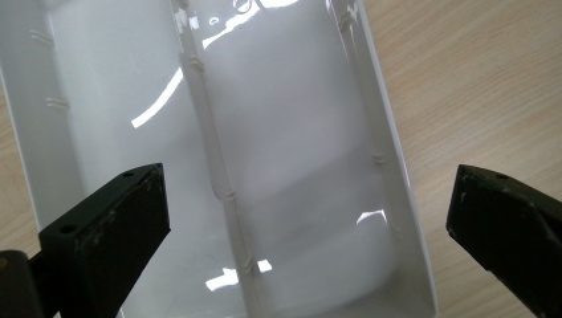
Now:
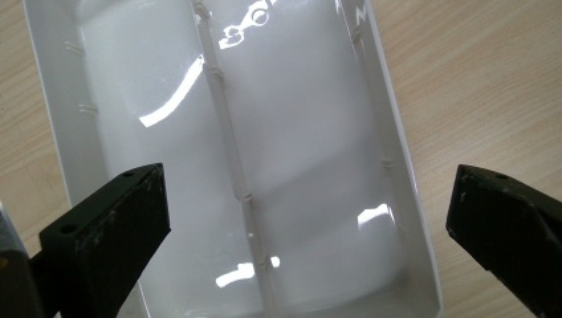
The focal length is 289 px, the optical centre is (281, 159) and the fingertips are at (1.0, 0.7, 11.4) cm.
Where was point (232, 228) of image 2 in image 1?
[214, 231]
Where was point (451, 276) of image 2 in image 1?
[446, 276]
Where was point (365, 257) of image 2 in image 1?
[356, 260]
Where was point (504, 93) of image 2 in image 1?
[498, 84]
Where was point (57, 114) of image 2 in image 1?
[20, 110]
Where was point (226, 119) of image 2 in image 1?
[207, 116]
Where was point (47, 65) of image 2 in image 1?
[7, 55]
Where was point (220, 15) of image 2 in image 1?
[200, 3]
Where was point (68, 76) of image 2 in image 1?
[33, 67]
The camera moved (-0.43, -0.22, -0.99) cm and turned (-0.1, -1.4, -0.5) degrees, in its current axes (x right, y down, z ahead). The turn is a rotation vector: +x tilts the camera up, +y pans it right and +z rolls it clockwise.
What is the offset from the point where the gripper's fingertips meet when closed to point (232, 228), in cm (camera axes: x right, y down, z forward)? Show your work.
In image 1: (214, 231)
Lens distortion: small
Without the rotation = (214, 231) rotated by (0.1, 1.4, 0.5) degrees = (221, 230)
Parallax in x = 221 − 232 = -11 px
Pixels from centre = 221 − 281 = -60 px
Depth = (focal length × move right − pixels from centre × move ahead) / parallax = (289 × (-0.43) − (-60) × (-0.99)) / (-11) = (-124.27 − 59.4) / (-11) = -183.67 / (-11) = 16.7 cm
Right of the camera = (x − centre x) × depth / focal length = (232 − 281) × 16.7 / 289 = -2.8 cm
Down from the camera = (y − centre y) × depth / focal length = (228 − 159) × 16.7 / 289 = 4.0 cm
From the fingertips = (right, down, depth) − fingertips = (-2.8, 4.0, 16.7) − (1.0, 0.7, 11.4) = (-3.8, 3.3, 5.3) cm
Would closing now pinch that exact spot? no
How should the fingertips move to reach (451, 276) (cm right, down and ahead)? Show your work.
In image 1: (446, 276)
Lens distortion: small
Without the rotation = (446, 276) rotated by (0.1, 1.4, 0.5) degrees = (454, 279)
Parallax in x = 454 − 451 = 3 px, too small to triangulate
Depth by eye ≈ 16.1 cm
Right of the camera ≈ 9.6 cm
Down from the camera ≈ 6.6 cm
From the fingertips = (right, down, depth) − fingertips = (9.6, 6.6, 16.1) − (1.0, 0.7, 11.4) = (8.6, 5.9, 4.7) cm
Would closing now pinch that exact spot? no
